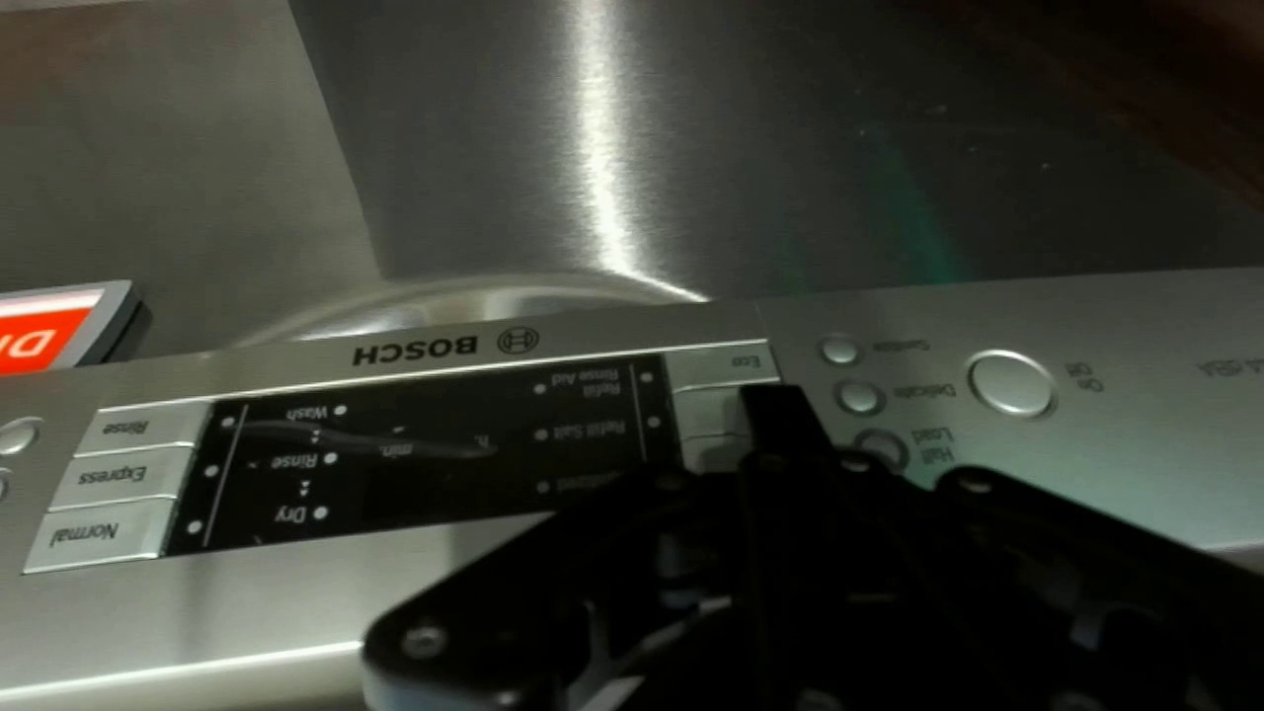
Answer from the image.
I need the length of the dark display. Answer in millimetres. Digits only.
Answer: 119
